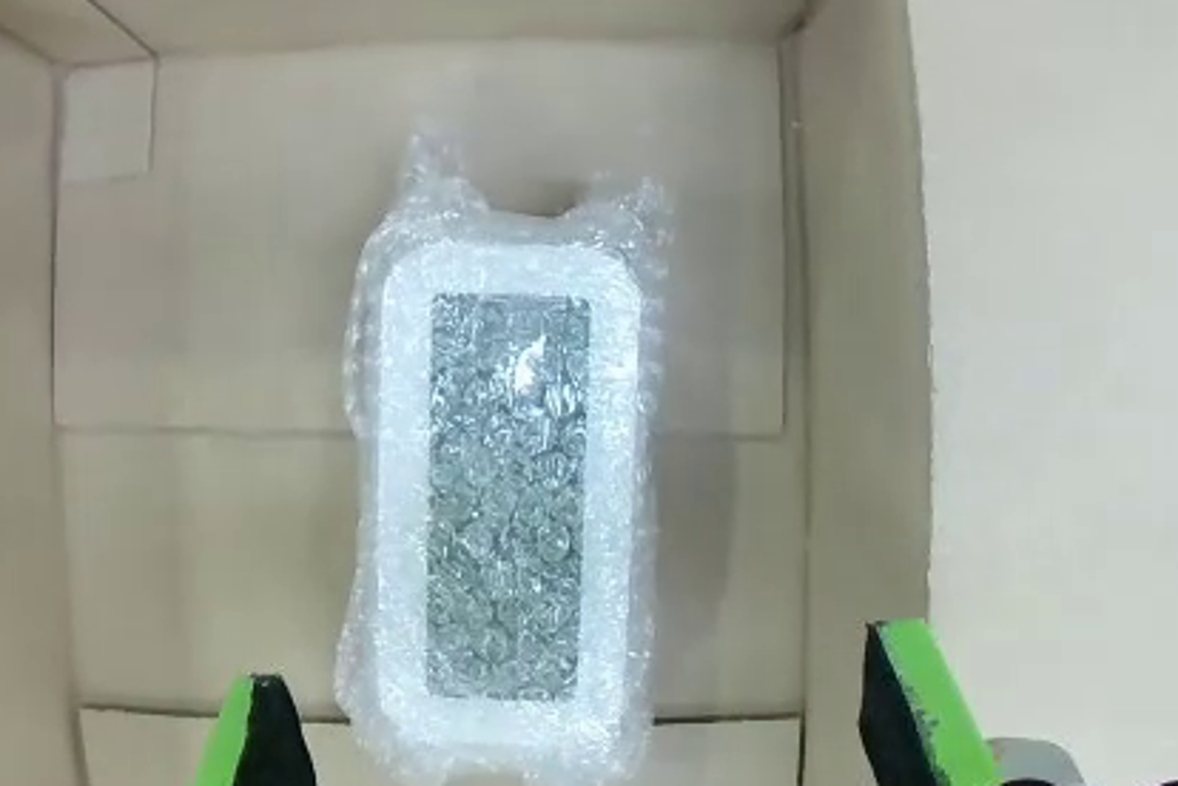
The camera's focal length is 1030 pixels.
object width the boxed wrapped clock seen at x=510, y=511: 7.4 cm
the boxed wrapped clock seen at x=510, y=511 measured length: 15.1 cm
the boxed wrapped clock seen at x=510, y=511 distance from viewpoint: 26.6 cm
